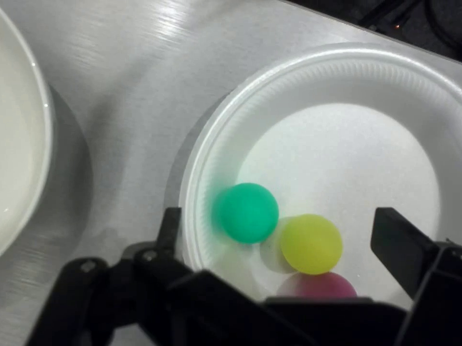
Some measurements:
Does the yellow-green ball at <312, 241> measure wider than 2cm across? Answer yes or no. Answer: yes
How wide is the green ball at <245, 210> where the fingers would close on it (cm)? Answer: 4.1cm
Checking: how far is the yellow-green ball at <312, 241> from my camera right now (cm)? Answer: It's about 23.4cm away.
How distant is the yellow-green ball at <312, 241> from the green ball at <245, 210> (cm)? Answer: 4.9cm or so.
